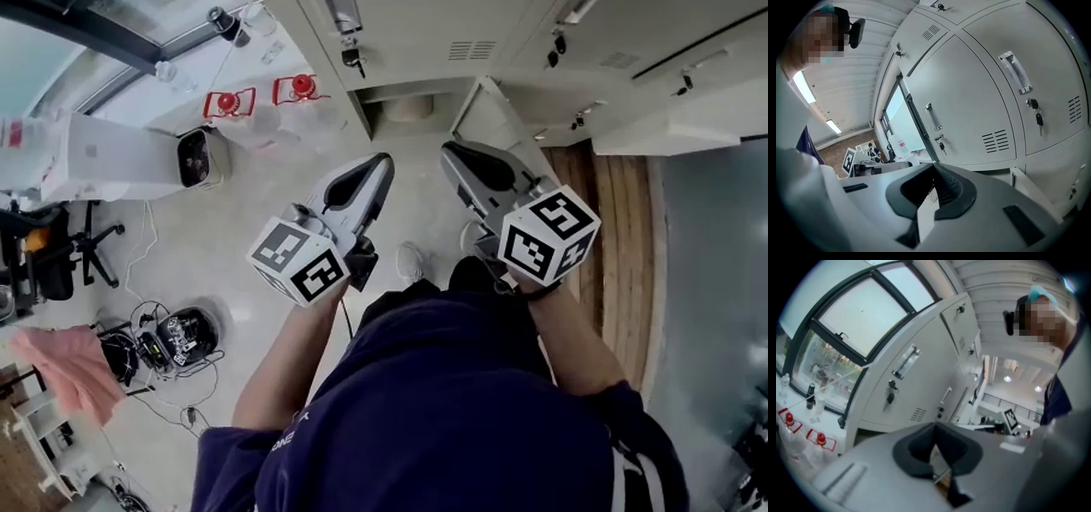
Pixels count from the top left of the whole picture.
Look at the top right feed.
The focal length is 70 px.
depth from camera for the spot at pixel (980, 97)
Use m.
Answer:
0.166 m
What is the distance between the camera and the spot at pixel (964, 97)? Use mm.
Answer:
192 mm
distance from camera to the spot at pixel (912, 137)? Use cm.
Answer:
179.6 cm
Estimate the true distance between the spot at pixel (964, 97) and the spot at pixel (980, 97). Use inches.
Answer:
1.7 in
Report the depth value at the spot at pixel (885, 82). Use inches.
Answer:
57.5 in
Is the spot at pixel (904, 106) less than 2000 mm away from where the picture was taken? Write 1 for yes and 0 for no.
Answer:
1
